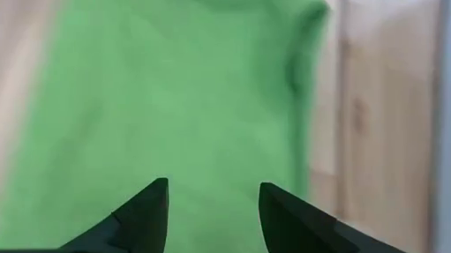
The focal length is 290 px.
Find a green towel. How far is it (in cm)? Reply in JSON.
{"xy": [172, 98], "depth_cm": 18.4}
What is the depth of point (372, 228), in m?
0.201
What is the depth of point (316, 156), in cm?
20.3
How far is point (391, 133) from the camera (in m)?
0.228
